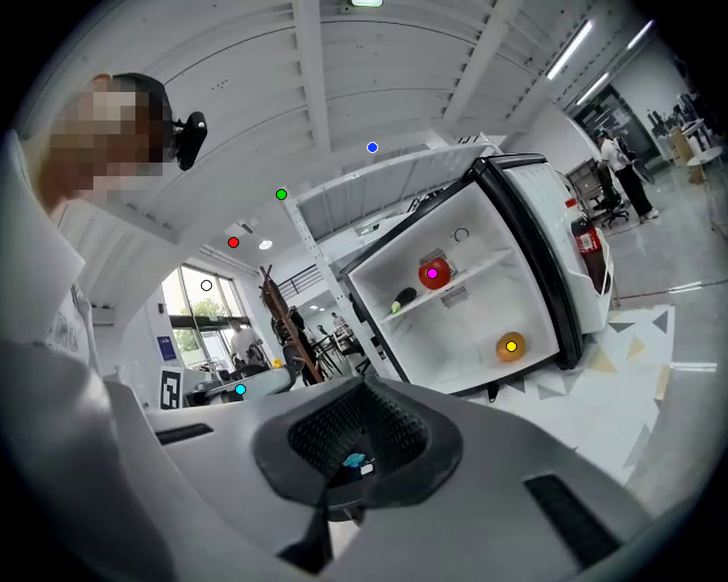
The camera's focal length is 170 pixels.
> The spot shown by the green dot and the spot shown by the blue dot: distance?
I get 140.7 cm.
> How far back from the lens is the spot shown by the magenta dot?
Somewhere near 38.9 cm.
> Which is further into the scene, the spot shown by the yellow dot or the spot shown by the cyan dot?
The spot shown by the yellow dot, I'd say.
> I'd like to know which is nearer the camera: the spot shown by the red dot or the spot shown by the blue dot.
Should be the spot shown by the blue dot.
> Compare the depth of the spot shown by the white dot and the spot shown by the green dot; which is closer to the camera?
Closer: the spot shown by the green dot
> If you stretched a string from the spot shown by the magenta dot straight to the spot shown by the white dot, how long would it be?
Looks like 604.3 cm.
